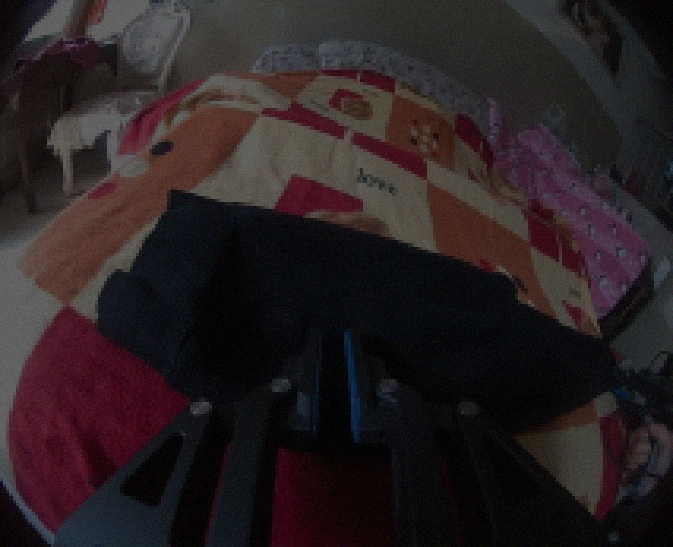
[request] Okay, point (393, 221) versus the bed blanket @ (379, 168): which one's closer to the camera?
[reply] Point (393, 221).
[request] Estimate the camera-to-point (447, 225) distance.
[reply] 12.5 inches.
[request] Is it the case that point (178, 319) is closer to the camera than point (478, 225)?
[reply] Yes.
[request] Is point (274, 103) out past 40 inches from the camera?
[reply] No.
